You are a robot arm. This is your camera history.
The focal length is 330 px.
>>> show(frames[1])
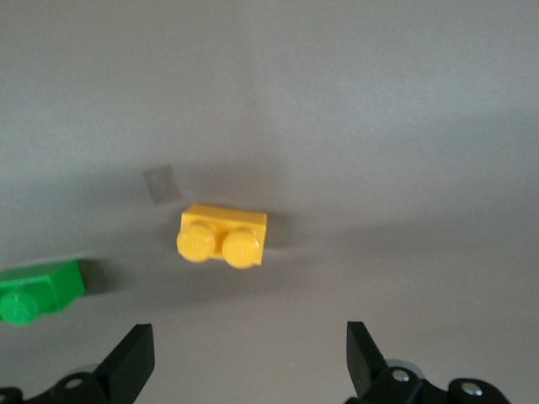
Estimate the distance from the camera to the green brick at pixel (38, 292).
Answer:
233 millimeters
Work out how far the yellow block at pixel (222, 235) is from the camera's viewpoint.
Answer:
240 millimeters
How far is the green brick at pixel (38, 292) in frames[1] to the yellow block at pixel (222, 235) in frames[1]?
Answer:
139 millimeters
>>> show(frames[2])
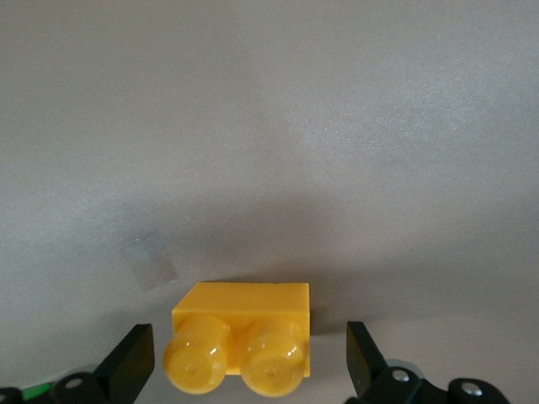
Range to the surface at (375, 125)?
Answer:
166 millimeters
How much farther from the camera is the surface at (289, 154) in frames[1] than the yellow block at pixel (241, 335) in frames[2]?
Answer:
123 millimeters
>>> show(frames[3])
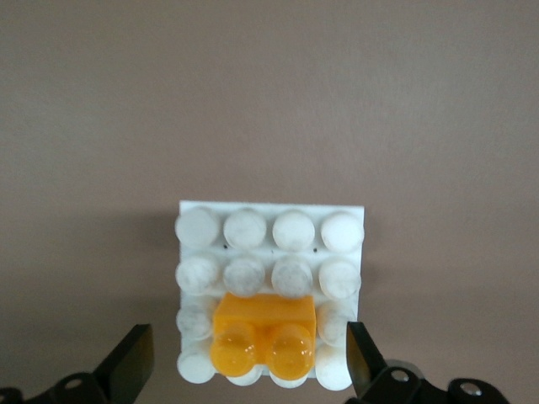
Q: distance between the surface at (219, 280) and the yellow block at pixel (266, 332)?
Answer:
52 millimeters
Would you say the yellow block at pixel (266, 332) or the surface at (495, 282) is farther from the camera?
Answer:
the surface at (495, 282)
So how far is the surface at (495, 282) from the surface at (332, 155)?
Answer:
143 millimeters
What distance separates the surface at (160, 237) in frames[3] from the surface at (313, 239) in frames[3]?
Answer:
108 millimeters
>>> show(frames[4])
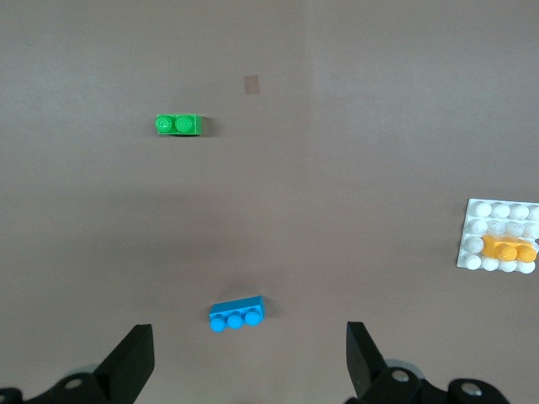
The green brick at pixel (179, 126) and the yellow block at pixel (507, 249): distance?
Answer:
564 millimeters
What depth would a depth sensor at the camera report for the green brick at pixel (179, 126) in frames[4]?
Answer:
506 millimeters
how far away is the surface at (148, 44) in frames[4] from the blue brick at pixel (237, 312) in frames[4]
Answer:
479 millimeters
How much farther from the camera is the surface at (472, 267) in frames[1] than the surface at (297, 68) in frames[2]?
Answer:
123 millimeters
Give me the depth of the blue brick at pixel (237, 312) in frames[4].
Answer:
580 millimeters
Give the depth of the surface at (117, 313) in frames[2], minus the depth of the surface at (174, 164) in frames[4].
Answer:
-384 millimeters
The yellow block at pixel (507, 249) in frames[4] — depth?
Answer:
527 millimeters
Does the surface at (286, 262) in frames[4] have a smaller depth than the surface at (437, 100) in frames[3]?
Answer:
no
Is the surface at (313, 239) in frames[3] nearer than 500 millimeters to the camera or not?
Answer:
yes
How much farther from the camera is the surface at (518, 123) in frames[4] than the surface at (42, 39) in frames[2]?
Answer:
367 millimeters
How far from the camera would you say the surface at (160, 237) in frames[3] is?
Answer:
231 millimeters
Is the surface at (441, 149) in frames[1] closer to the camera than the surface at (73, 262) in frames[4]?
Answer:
yes
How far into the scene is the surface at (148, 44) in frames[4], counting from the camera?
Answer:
533 millimeters
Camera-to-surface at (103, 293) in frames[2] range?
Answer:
185 millimeters
